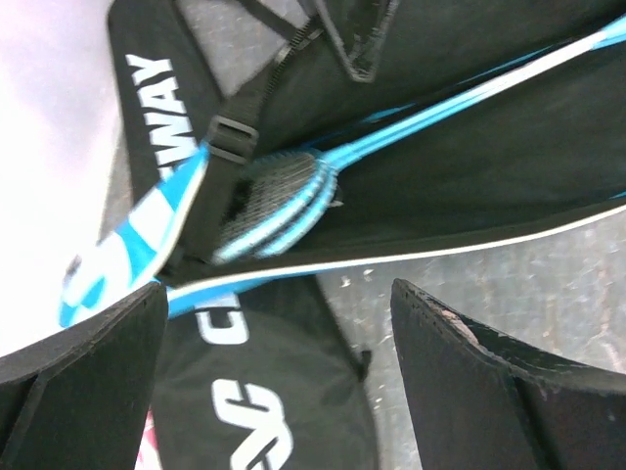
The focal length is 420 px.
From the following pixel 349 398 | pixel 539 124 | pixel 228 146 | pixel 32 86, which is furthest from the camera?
pixel 32 86

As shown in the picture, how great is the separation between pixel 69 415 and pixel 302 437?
37.0cm

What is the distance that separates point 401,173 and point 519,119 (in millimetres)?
100

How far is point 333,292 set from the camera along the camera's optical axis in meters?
0.437

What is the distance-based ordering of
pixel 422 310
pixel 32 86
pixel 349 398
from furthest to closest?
1. pixel 32 86
2. pixel 349 398
3. pixel 422 310

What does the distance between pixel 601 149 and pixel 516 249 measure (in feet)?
0.327

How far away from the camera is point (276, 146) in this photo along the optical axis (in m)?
0.259

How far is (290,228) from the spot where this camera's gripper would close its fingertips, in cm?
9.2

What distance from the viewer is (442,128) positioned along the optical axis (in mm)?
360

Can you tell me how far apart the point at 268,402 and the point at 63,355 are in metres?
0.367

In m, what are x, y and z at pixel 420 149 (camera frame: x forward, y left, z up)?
(0.367, -0.090, 0.073)

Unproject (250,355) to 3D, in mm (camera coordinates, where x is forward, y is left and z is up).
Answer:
(422, 63, -121)

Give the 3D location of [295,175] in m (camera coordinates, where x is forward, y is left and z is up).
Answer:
(0.250, 0.011, 0.035)

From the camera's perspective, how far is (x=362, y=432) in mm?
397

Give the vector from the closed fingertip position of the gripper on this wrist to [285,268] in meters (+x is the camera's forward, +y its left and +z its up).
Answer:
(0.079, 0.003, 0.001)

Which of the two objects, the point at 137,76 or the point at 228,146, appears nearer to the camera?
the point at 228,146

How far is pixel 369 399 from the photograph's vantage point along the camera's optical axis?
1.359 ft

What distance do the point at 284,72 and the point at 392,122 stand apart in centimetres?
10.4

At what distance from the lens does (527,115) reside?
0.347 meters

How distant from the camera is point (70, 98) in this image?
511 millimetres

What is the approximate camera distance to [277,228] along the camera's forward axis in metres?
0.232

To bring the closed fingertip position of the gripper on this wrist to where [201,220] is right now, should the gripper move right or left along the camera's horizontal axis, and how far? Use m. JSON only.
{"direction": "left", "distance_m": 0.045}

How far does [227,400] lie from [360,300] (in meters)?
0.169

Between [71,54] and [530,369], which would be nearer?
[530,369]

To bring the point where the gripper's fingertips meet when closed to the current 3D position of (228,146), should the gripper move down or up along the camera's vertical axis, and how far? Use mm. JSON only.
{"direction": "up", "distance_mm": 65}

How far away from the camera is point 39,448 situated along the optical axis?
0.066 m

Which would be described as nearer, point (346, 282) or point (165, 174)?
point (346, 282)
